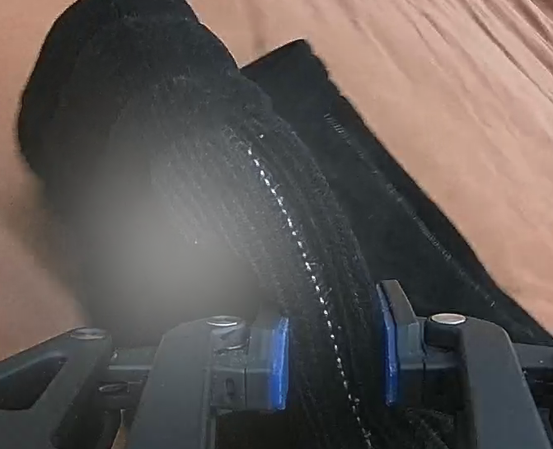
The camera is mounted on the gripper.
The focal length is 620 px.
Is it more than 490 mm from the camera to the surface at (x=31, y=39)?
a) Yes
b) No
b
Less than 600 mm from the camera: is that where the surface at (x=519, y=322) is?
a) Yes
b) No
a
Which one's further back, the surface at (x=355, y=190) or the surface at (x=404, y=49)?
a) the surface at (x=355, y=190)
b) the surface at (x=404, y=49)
b
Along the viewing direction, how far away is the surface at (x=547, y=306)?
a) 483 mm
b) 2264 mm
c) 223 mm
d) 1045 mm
a
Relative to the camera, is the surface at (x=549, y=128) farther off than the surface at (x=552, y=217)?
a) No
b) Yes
b
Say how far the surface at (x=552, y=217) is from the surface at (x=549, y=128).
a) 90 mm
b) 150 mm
b
